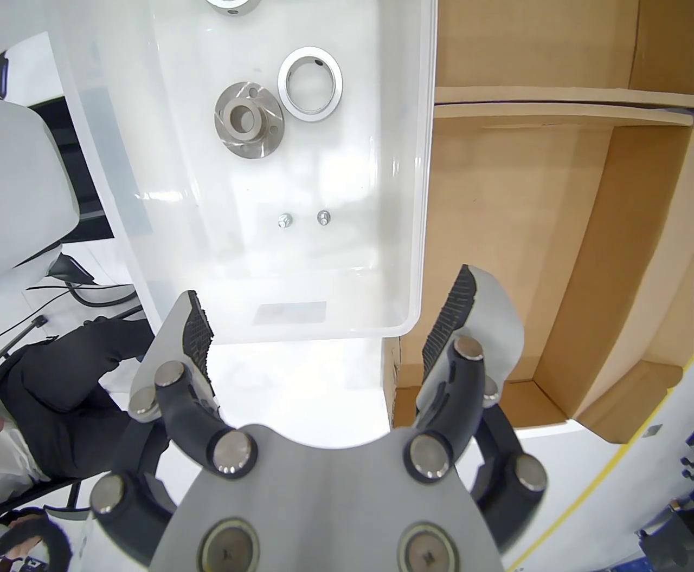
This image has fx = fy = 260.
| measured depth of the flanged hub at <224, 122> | 19.6 centimetres |
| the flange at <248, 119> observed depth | 20.1 centimetres |
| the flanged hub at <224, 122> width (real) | 5.5 centimetres |
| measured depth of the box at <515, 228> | 25.0 centimetres |
